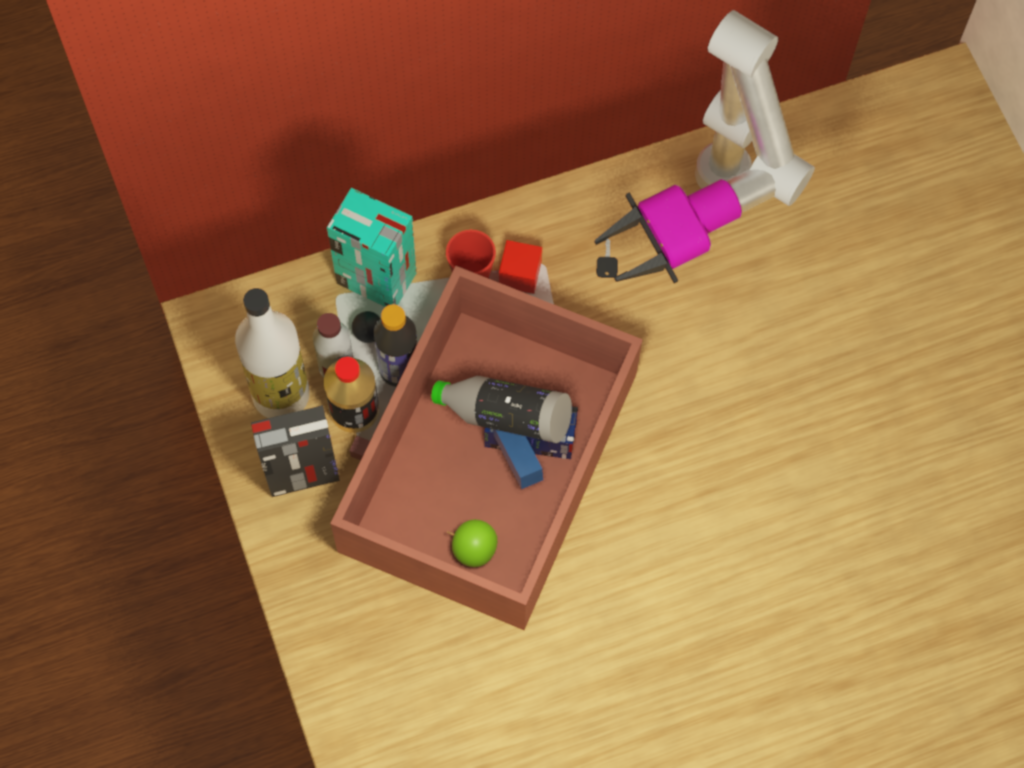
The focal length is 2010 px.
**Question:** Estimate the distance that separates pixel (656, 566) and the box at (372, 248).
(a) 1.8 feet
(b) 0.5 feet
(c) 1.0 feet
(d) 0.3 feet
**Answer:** a

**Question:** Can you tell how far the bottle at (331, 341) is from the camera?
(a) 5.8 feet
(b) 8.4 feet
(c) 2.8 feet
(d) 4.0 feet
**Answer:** b

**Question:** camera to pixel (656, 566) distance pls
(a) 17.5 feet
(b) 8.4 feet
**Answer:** b

